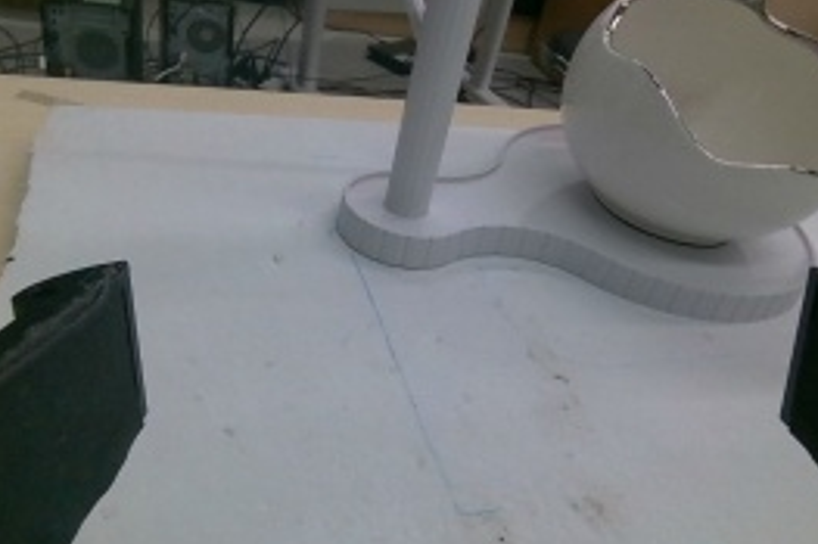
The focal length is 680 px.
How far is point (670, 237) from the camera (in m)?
0.318
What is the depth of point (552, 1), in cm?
250.3
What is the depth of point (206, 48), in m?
1.569
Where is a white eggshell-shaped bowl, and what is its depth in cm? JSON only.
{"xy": [716, 122], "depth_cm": 37.1}
